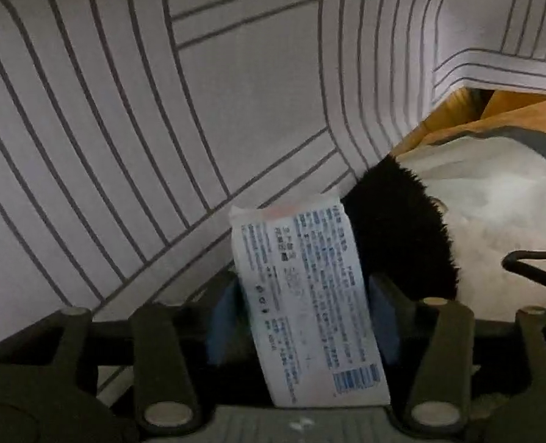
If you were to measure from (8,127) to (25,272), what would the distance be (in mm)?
44

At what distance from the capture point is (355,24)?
15.7 centimetres

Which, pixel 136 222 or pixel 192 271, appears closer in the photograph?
pixel 136 222

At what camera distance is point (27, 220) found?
11.8 centimetres

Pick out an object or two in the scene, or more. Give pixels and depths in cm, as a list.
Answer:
- small white packet (307,300): 13.7 cm

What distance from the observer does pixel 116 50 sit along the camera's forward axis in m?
0.112

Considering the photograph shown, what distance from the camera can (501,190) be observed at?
0.364 metres

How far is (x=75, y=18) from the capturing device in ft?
0.319

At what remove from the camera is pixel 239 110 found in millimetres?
152

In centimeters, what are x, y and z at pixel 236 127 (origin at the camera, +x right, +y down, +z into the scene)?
(-1.3, -3.3, 15.5)

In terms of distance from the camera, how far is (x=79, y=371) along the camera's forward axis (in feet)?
0.247

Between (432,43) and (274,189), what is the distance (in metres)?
0.103

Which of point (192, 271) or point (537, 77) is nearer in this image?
point (192, 271)

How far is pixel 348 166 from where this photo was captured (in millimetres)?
201

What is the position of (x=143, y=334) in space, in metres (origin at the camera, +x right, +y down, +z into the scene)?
(-0.027, 0.024, 0.090)

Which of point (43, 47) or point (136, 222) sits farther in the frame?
point (136, 222)

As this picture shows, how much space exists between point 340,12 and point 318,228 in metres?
0.078

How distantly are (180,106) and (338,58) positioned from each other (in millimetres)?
66
